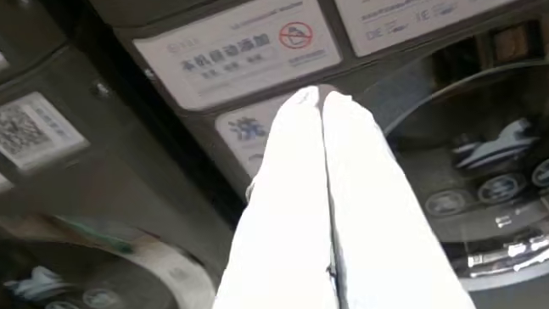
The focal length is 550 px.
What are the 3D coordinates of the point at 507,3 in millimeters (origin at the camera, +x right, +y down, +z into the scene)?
(229, -148, 543)

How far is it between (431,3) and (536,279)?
24.48 inches

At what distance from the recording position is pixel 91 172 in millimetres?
701

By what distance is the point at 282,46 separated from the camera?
56.3cm

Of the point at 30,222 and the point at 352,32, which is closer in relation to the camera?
the point at 352,32

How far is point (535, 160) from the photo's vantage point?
29.48 inches

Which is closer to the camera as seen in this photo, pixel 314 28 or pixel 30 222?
pixel 314 28

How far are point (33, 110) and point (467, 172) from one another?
0.56 m

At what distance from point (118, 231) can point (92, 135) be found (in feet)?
0.62

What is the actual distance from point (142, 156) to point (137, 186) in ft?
0.16

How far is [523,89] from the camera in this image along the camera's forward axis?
2.137ft

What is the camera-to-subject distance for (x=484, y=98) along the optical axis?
0.66 m

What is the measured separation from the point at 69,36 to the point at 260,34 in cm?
20.6

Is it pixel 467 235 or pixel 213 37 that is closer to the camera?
pixel 213 37

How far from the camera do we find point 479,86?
2.106 feet

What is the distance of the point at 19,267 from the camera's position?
0.87m

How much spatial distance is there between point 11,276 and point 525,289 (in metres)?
0.86

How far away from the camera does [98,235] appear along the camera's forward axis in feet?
2.63

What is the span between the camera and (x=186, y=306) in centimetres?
94.6

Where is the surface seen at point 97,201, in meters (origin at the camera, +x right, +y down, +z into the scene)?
(-0.238, 0.063, 0.740)

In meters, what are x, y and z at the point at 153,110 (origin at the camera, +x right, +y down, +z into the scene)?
(-0.154, -0.056, 0.701)
